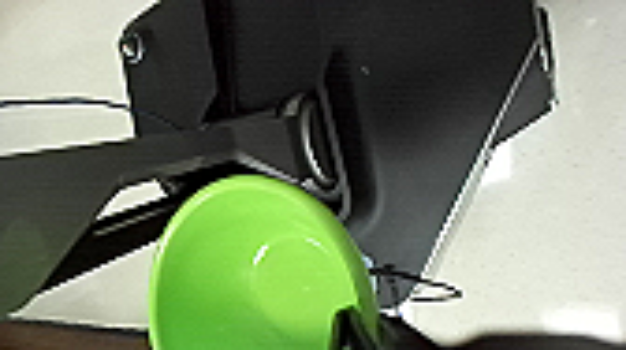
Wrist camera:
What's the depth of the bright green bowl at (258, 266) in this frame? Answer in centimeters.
18.8cm
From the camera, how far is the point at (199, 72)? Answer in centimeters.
54.8cm
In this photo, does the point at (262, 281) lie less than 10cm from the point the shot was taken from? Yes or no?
no
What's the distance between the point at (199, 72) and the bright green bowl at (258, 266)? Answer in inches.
17.6in
